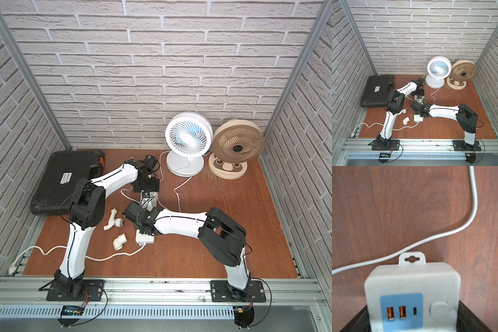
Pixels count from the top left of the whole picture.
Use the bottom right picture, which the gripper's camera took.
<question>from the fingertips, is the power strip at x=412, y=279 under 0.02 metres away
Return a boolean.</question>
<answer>False</answer>
